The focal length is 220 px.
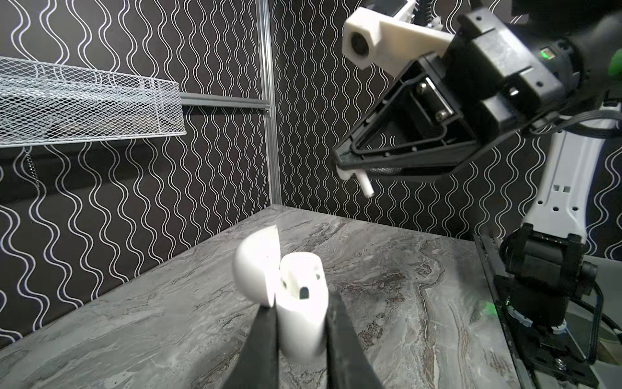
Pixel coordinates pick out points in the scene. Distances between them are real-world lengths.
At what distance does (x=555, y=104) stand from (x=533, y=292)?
1.259 ft

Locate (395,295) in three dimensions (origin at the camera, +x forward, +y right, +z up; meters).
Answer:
(0.433, 0.179, -0.211)

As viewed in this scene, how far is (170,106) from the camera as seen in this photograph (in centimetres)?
46.5

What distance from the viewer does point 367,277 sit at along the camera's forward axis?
485 millimetres

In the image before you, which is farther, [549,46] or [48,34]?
[48,34]

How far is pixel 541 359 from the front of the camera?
301mm

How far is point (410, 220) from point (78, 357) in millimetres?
810

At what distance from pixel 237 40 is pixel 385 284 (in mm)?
841

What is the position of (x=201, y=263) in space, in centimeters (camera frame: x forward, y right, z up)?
(55.8, -26.7, -19.6)

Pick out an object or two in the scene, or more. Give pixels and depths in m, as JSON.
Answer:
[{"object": "white charging case", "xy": [300, 286], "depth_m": 0.082}, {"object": "white earbud", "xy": [366, 184], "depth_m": 0.151}]

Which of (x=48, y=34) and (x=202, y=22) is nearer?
(x=48, y=34)

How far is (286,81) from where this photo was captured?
2.813ft

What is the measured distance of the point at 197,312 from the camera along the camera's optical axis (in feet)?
1.353

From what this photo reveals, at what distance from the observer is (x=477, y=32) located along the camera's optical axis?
11.6 centimetres

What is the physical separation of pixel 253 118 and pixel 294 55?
26.6cm

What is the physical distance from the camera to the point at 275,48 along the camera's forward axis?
851 mm

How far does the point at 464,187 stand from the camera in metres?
0.624

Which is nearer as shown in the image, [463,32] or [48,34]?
[463,32]
